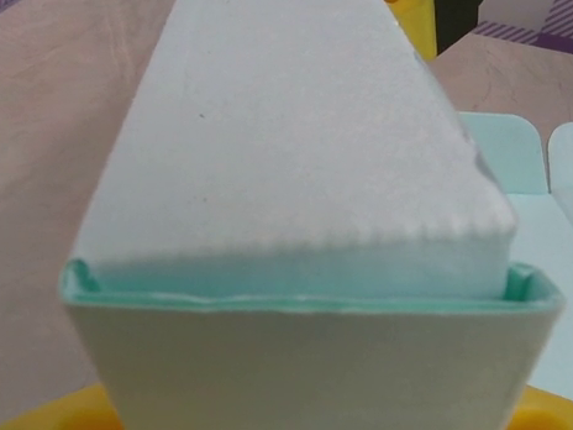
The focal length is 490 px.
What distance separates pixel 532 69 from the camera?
0.540 metres

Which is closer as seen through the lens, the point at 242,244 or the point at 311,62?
the point at 242,244

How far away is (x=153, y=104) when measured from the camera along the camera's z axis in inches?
2.41

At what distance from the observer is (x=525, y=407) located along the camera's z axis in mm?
65

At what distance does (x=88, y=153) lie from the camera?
40.4 cm

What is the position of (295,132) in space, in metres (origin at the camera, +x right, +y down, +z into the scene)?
(0.001, -0.009, 0.056)

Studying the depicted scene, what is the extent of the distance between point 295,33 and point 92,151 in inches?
14.59

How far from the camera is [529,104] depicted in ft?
1.616

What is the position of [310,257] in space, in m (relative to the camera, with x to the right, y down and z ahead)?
(0.002, 0.004, 0.043)

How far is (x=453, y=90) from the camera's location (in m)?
0.499

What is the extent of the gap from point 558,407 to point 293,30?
0.067m

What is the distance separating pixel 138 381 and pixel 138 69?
49.1 centimetres

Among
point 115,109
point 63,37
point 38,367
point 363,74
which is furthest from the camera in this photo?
point 63,37

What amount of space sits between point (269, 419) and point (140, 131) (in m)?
0.035

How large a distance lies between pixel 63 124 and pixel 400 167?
0.437 m

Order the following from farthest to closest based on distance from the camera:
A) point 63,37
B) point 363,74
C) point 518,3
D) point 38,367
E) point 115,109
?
point 518,3, point 63,37, point 115,109, point 38,367, point 363,74

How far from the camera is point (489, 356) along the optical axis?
0.044 meters

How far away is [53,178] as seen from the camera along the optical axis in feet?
1.258

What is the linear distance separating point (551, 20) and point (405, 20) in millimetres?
578

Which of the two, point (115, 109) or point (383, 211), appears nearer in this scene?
point (383, 211)

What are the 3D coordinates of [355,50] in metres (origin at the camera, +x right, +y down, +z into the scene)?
(0.010, -0.024, 0.070)

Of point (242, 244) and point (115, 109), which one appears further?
point (115, 109)

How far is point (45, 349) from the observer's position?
292mm
